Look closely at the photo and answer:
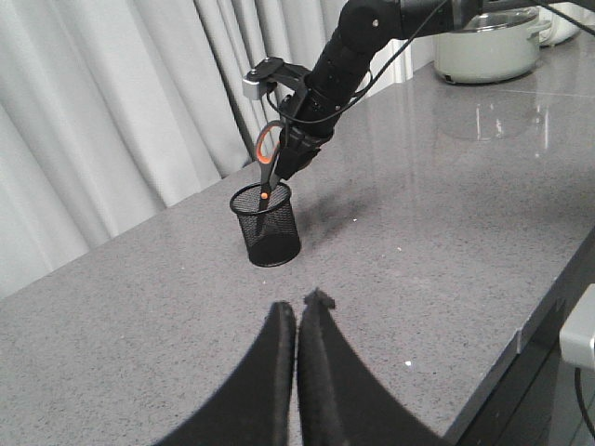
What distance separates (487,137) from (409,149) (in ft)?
0.482

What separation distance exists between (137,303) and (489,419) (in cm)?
46.3

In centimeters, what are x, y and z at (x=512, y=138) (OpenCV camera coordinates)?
(40.0, -12.3, 86.1)

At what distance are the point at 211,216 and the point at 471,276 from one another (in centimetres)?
44.9

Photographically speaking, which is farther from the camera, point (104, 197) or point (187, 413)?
point (104, 197)

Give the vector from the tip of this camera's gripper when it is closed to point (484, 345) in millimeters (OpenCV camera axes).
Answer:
(195, 114, 366)

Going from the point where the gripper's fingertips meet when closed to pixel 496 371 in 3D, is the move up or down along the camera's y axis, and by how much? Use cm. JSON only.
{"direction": "down", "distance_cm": 13.6}

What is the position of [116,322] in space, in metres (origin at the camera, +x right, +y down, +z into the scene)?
(-0.243, 0.159, 0.619)

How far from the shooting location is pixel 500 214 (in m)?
0.667

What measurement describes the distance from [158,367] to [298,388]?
1.592 feet

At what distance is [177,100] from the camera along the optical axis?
819mm

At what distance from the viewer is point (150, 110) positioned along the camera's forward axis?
789 millimetres

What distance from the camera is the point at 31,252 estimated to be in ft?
2.346

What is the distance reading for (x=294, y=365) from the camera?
9.5 centimetres

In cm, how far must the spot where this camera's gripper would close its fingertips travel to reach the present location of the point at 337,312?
45.7

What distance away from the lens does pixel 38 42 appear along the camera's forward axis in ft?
2.106

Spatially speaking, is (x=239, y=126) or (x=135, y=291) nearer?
(x=135, y=291)

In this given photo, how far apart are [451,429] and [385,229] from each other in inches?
12.55

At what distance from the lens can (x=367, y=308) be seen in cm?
55.7

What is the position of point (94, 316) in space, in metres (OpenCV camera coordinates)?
(-0.282, 0.155, 0.639)

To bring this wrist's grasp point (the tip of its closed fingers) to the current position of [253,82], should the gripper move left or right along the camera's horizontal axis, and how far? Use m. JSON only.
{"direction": "left", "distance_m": 0.051}

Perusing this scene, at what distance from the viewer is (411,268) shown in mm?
604

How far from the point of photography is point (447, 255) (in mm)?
614

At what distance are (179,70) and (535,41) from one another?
32.75 inches

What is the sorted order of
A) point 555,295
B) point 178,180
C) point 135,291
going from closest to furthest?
point 555,295, point 135,291, point 178,180

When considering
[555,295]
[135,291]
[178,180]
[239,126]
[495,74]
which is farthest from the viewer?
[495,74]

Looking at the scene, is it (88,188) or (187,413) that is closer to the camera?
(187,413)
